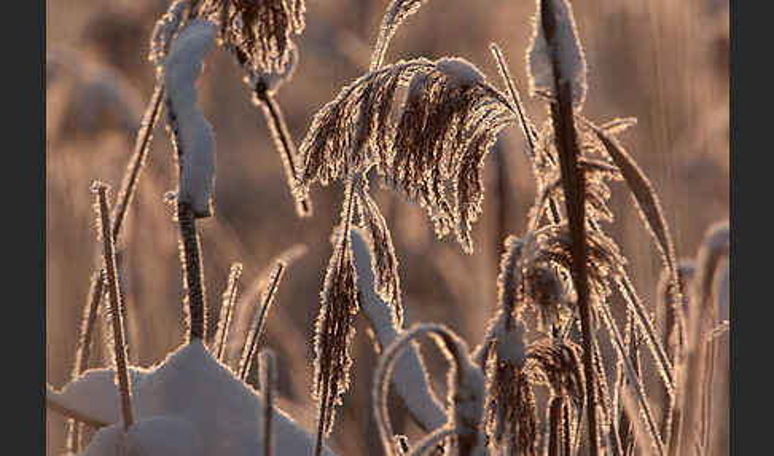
depth of the dried grass stalk near <115, 300> = 1.2 meters
